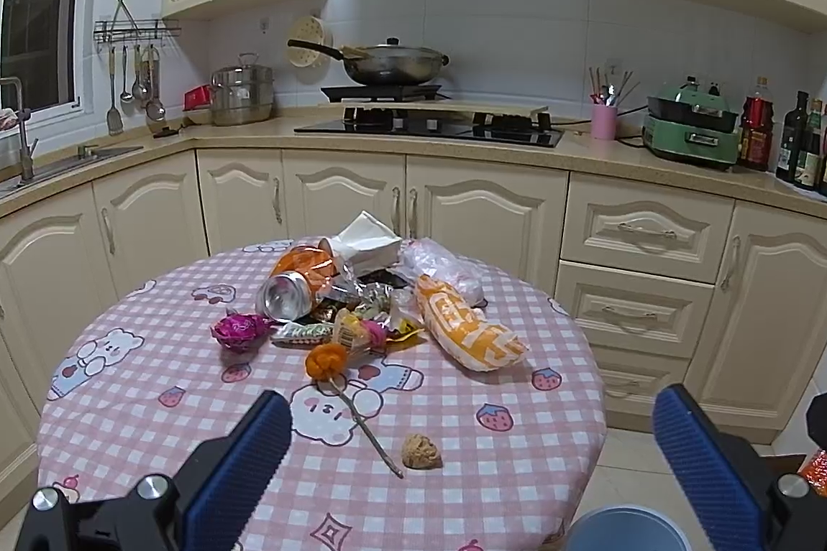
Please report the distance between the lens and the orange-and-white snack bag seen at x=471, y=335. Measure in millimeters. No need to be exact. Number only.

371

How far is the round table seen at x=129, y=434 from where the picture was taken, in millimeters? No need to be exact. Number only.

259

Can you estimate how wide the orange-and-white snack bag seen at x=471, y=335 actually is, in millimeters? No need to be exact. Number only.

49

Would you say the purple foil wrapper seen at x=242, y=330 or the crushed can seen at x=285, y=295 is farther from the camera?

crushed can

From where this photo was taken, how far away is the orange flower seen at x=325, y=360, in millimeters? No need to be exact. Number only.

343

